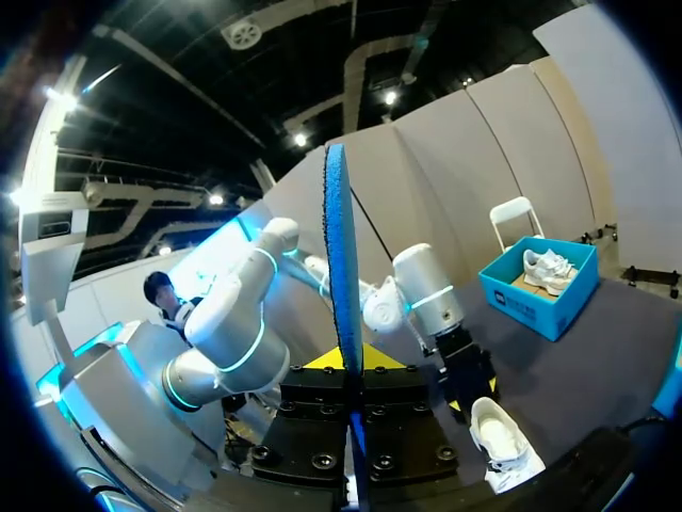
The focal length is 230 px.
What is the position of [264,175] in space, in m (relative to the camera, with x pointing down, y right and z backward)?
(-1.940, -2.035, -4.447)

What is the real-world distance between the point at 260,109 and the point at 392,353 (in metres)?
4.339

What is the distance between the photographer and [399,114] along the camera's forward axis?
4197mm

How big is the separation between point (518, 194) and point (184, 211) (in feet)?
19.507

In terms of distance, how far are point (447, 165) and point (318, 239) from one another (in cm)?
132.7

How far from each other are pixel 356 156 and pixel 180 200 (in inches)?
165.76

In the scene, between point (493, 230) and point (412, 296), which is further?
point (493, 230)

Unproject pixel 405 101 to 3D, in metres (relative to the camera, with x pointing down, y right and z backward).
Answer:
(-3.603, 1.108, -4.010)

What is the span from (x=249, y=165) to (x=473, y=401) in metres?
5.348

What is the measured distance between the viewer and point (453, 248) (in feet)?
6.445

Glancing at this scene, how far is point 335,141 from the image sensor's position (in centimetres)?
155.1

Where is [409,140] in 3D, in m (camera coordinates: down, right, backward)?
(-1.103, 0.484, -1.773)

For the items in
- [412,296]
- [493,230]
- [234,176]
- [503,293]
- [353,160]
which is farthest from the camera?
[234,176]

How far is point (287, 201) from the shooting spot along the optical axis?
1835mm

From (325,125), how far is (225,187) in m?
2.616

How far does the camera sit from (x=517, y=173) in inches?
61.56

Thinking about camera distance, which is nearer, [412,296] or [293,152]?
[412,296]

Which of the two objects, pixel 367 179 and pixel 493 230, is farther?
pixel 493 230

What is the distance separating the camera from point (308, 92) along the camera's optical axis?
3.292 metres

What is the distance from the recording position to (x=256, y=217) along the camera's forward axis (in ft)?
6.301

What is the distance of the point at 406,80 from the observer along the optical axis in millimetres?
3693

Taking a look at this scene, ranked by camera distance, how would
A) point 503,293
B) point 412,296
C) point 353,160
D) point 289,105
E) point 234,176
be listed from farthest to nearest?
point 234,176
point 289,105
point 353,160
point 503,293
point 412,296

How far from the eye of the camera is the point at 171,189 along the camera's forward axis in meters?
3.342
